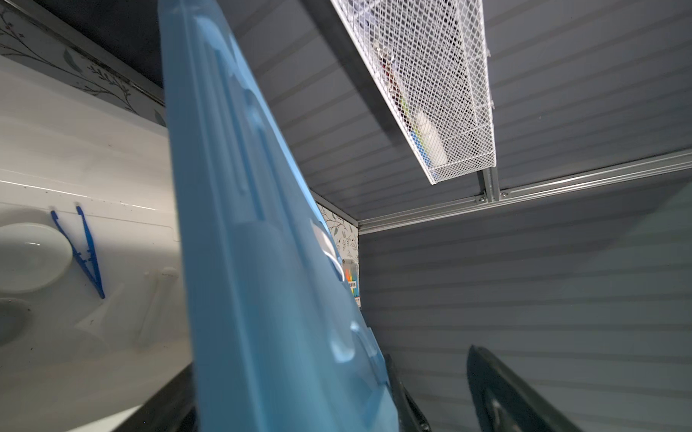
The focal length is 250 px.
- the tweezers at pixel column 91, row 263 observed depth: 30.5 cm
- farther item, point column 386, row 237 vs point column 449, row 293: Point column 386, row 237
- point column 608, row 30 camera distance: 35.4 cm
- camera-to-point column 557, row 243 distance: 67.8 cm
